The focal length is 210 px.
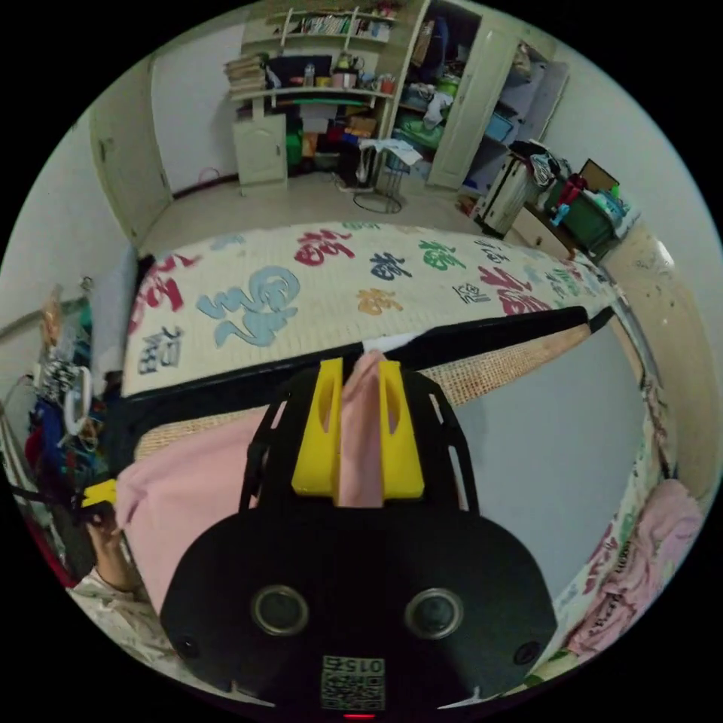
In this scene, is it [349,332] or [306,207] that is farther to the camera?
[306,207]

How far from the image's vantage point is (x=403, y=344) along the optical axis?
1.079ft

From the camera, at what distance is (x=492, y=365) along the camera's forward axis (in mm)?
337

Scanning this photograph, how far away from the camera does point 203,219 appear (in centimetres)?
141.1

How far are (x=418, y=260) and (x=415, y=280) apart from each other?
8.3cm

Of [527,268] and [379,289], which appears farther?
[527,268]

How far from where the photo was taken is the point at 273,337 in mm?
322

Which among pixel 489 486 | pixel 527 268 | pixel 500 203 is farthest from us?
pixel 500 203

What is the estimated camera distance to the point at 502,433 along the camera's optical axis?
282 mm

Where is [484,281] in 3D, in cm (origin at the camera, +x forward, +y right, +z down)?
(46.7, 31.9, -21.5)

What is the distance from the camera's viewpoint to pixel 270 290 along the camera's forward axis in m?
0.361

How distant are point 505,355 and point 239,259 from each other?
0.580 metres

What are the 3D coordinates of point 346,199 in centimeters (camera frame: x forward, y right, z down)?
(169.0, -14.6, -160.9)

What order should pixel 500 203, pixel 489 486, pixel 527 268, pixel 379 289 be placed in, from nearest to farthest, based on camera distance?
pixel 489 486, pixel 379 289, pixel 527 268, pixel 500 203

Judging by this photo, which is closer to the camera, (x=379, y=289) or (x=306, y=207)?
(x=379, y=289)

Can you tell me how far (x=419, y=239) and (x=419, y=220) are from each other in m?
1.619

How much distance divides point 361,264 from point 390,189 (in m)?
2.170

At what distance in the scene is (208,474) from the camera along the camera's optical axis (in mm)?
193

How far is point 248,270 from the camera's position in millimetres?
371

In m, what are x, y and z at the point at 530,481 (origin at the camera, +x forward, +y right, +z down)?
(0.248, 0.279, 0.191)

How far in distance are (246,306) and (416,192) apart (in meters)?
2.552

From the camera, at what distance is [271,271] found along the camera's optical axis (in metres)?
0.380

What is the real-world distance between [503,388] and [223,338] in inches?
19.13
